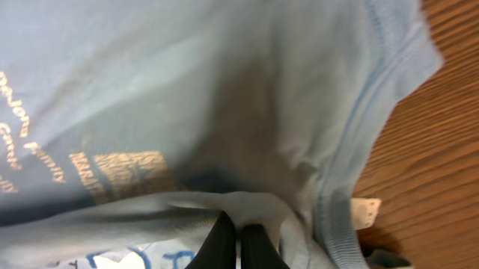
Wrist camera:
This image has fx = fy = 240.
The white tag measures 1.9 cm across.
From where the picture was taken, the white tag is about 17.2 cm away.
